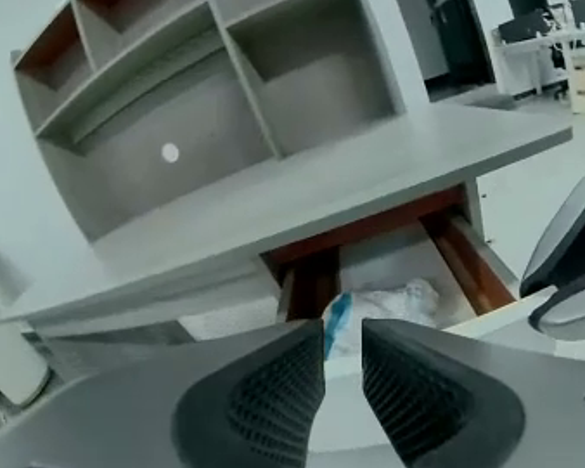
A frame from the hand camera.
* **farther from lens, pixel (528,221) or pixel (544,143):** pixel (528,221)
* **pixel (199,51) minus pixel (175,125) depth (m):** -0.115
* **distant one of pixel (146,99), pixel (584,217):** pixel (146,99)
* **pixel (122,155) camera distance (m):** 0.707
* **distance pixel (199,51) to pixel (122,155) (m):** 0.385
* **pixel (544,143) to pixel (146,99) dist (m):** 0.814
